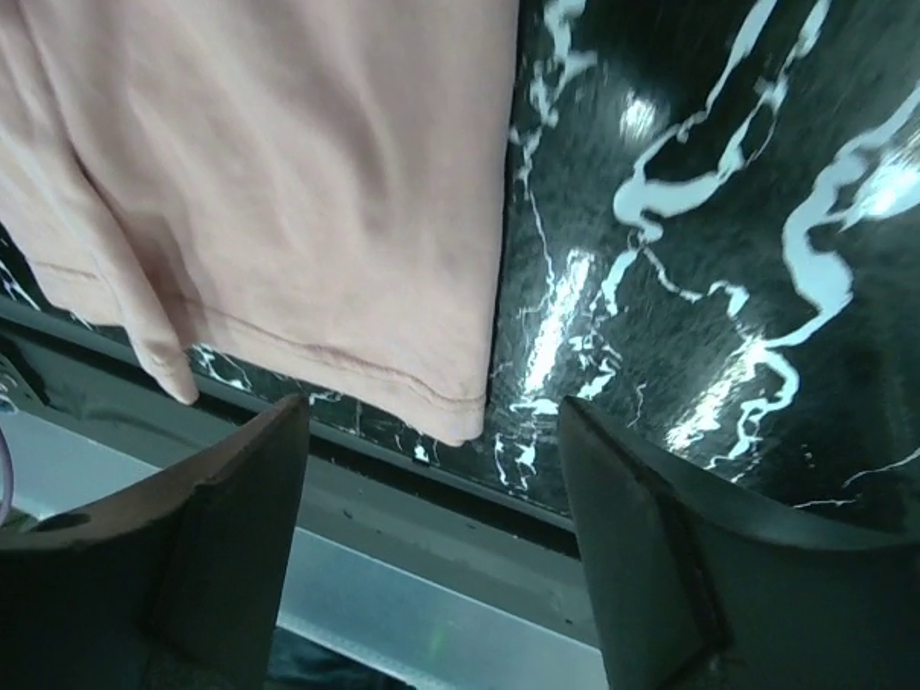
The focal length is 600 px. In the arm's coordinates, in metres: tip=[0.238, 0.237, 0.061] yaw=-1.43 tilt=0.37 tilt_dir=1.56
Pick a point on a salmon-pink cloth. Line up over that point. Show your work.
Salmon-pink cloth: at (241, 157)
Where the gripper would land: (490, 282)
Offset right in the image: about -0.079 m
Offset up in the image: about 0.028 m
Image right, in the arm's axes = (cos(yaw), sin(yaw)) = (cos(-1.43), sin(-1.43)) = (0.140, -0.990)
Image up, in the arm's axes = (-sin(yaw), cos(yaw)) = (0.990, 0.140)
Move = offset right * image right + offset up * image up = -0.079 * (0.140, -0.990) + 0.028 * (0.990, 0.140) = (0.017, 0.082) m
Target = tip + move = (0.238, 0.237) + (0.017, 0.082) = (0.255, 0.319) m
Distance to move = sqrt(0.017^2 + 0.082^2) = 0.084 m
Lined up before the move (within 0.02 m)? 0.084 >= 0.02, so no
